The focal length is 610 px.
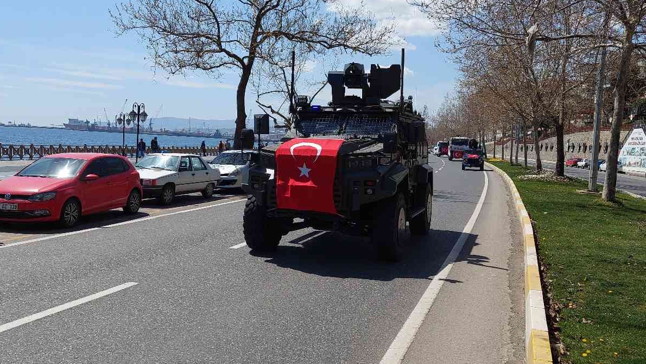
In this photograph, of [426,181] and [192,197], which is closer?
[426,181]

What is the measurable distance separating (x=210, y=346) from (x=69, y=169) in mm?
9515

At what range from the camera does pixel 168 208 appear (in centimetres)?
1687

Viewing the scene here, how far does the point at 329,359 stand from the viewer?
5.32 metres

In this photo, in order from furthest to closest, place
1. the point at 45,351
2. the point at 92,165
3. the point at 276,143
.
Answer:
the point at 92,165
the point at 276,143
the point at 45,351

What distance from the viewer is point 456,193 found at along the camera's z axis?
24234mm

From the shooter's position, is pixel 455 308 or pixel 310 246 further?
pixel 310 246

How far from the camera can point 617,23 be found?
16324 millimetres

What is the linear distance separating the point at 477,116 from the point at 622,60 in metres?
52.6

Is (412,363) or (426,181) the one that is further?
(426,181)

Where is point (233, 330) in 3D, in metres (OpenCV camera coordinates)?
(-0.88, 1.45, 5.97)

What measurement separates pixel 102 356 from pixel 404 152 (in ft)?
22.5

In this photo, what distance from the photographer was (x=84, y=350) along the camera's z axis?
525 centimetres

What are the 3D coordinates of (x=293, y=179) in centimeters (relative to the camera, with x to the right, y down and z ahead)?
(-45, -5, 935)

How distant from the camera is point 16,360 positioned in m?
4.95

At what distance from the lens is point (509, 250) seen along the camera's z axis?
11.5 m

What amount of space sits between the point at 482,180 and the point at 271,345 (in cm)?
3060

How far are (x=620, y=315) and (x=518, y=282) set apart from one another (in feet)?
7.17

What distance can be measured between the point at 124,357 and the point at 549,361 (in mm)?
3510

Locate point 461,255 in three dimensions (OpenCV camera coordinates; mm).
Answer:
(2435, 1282, 10716)

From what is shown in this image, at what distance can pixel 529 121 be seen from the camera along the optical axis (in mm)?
39622

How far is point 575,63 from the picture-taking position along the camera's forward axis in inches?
1063

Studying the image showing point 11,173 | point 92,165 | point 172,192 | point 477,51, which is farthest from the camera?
point 11,173
